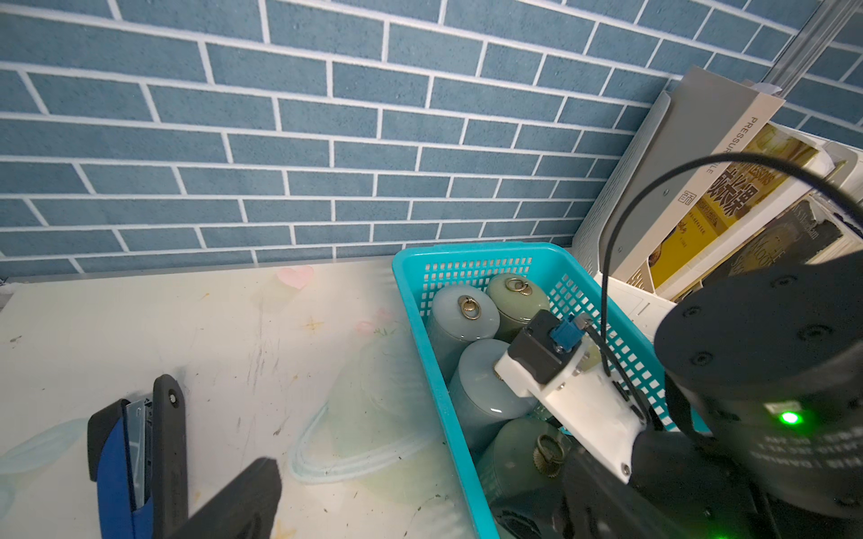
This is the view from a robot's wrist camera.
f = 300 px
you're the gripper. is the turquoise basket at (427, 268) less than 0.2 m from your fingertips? No
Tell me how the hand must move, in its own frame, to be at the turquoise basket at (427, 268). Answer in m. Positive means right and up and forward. 0.007, -0.065, 0.294
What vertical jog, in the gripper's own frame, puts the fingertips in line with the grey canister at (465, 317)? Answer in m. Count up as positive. -0.086
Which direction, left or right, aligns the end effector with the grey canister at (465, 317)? right
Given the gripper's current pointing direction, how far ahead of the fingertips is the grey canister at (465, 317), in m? 0.217
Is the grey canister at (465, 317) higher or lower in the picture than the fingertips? Higher
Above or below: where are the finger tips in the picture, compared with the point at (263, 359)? Below
